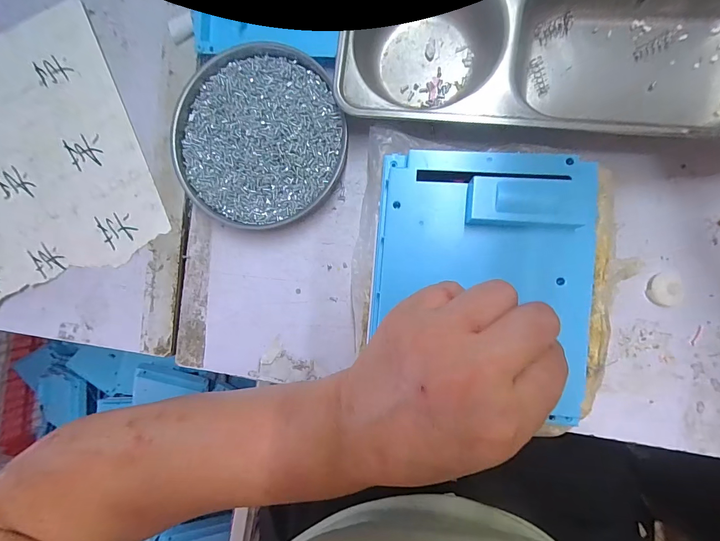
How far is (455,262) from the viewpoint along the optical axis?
20.6cm

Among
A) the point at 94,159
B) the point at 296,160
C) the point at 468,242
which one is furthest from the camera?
the point at 94,159

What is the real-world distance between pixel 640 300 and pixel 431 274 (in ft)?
0.52

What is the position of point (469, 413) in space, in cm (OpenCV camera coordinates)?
(4.3, 5.6, 13.6)

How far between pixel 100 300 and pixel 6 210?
4.74 inches

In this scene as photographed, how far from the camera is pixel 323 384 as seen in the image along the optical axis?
0.19m

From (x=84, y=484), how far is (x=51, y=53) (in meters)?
0.34

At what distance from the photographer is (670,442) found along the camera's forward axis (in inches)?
9.51

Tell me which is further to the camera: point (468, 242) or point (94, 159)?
point (94, 159)

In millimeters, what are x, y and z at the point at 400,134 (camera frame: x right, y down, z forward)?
(28, -92, 237)

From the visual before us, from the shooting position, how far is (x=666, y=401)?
244 mm

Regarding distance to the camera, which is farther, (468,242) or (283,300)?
(283,300)

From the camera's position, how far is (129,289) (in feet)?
0.98

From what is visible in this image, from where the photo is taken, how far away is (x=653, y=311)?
9.62 inches

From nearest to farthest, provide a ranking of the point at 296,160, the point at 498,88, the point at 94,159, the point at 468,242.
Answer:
the point at 468,242 → the point at 498,88 → the point at 296,160 → the point at 94,159

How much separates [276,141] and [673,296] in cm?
30.7

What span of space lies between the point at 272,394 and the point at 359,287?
8.9 cm

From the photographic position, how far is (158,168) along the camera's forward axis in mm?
295

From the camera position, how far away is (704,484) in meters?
0.74

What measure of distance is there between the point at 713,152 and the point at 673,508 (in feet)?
2.97

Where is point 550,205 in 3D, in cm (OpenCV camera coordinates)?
(10.2, -3.5, 18.8)

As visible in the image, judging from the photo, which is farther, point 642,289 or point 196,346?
point 196,346

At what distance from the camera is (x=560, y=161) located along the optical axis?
0.663ft
